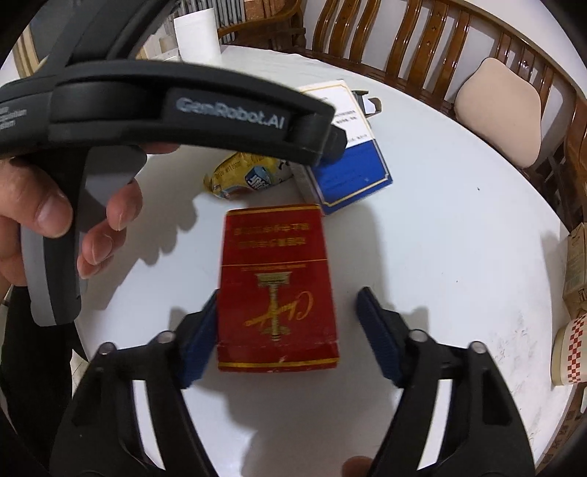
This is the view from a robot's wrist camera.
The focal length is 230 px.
1. Estimate depth: the paper roll at pixel <204, 53>. [inches]
13.3 inches.
2. Edge to edge, how wide is the red pack (inches)?
2.0 inches.
